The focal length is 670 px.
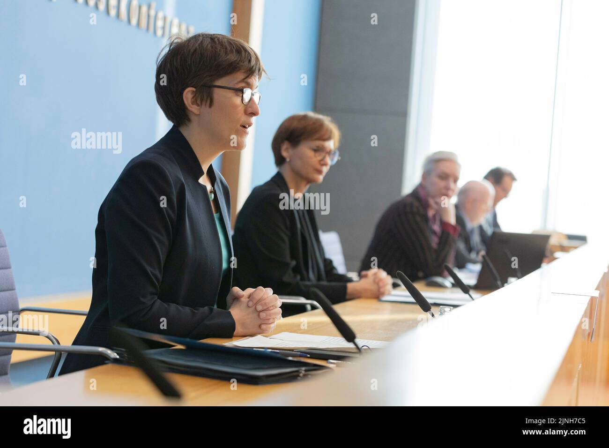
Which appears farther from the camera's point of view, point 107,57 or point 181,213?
point 107,57

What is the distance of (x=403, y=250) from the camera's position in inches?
143

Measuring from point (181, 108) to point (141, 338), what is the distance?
72cm

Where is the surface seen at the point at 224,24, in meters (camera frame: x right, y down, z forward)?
(-0.57, -1.43, 4.80)

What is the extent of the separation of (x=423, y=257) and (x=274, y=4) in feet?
10.2

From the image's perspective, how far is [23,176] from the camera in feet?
9.67

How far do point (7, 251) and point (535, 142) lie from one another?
5.91 meters

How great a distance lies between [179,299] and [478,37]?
5.88 meters

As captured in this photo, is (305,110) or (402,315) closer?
(402,315)

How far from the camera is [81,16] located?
10.6 feet

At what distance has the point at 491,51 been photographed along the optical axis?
265 inches

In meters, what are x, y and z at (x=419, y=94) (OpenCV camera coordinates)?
(1.18, -1.32, 6.84)

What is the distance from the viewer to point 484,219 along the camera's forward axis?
19.8 feet

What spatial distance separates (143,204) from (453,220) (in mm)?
2734

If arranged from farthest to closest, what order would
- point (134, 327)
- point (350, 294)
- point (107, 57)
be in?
point (107, 57)
point (350, 294)
point (134, 327)

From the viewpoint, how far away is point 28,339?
277 cm

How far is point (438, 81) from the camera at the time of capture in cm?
682

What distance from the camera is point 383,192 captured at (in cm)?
678

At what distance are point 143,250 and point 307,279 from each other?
132cm

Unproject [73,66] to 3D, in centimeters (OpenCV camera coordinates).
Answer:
(-111, -76, 321)

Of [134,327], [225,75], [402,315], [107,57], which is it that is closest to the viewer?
[134,327]

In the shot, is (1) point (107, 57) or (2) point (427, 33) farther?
(2) point (427, 33)

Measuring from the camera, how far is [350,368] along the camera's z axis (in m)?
0.65
